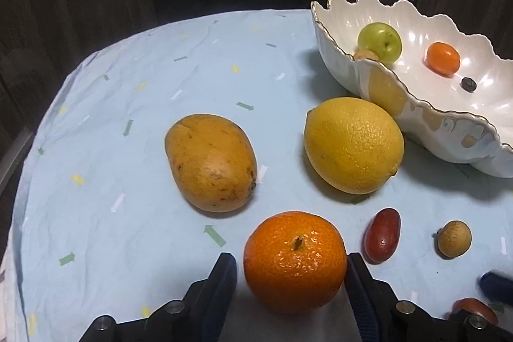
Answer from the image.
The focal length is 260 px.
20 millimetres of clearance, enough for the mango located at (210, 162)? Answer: no
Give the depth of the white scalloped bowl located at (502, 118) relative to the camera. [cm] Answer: I'd say 21.3 centimetres.
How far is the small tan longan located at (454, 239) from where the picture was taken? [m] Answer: That's 0.126 metres.
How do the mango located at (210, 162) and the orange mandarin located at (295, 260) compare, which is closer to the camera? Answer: Pretty sure it's the orange mandarin.
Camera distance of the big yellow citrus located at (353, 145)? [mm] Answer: Maybe 125 millimetres.
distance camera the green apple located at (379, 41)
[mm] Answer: Close to 211 millimetres.
